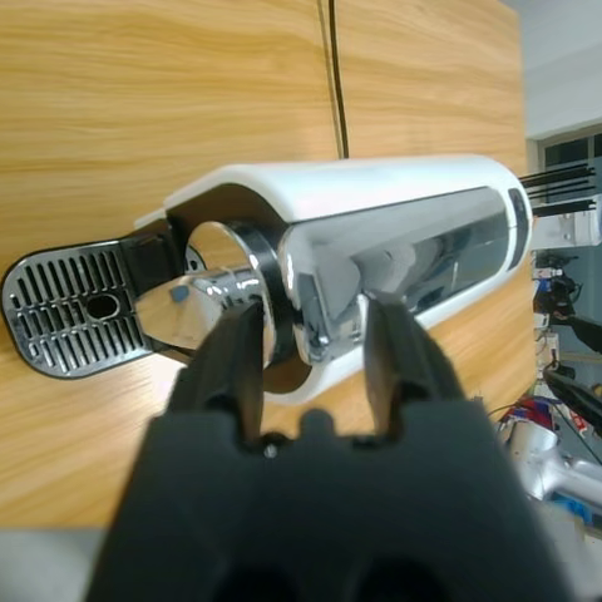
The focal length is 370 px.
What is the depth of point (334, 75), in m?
0.410
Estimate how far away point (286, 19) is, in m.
0.361
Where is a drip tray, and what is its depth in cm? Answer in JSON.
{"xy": [65, 297], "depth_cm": 23.7}
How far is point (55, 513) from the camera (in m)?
0.265
